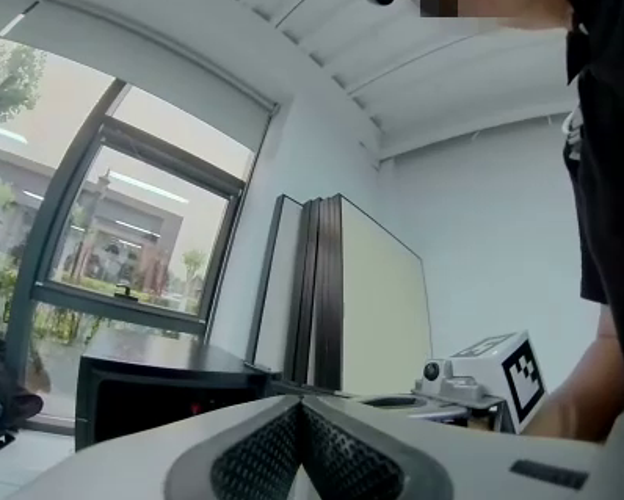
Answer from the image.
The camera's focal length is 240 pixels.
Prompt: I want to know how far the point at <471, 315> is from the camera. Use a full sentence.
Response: The depth of the point at <471, 315> is 49.9 in.

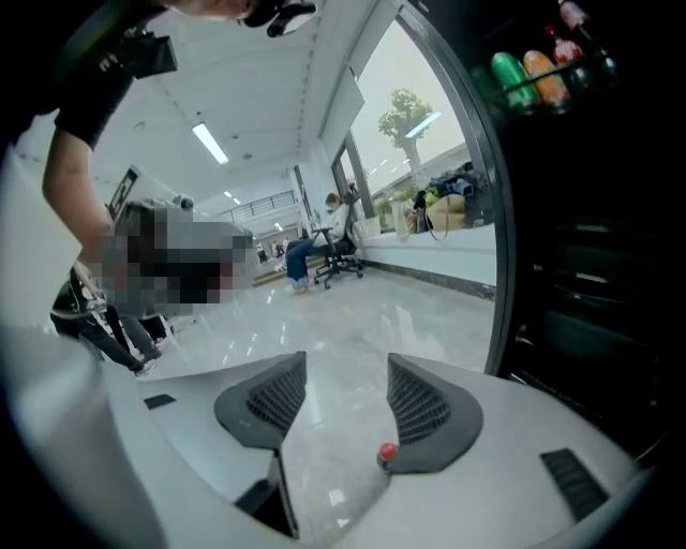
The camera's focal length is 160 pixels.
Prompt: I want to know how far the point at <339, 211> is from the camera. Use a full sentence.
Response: The depth of the point at <339, 211> is 73.3 in.

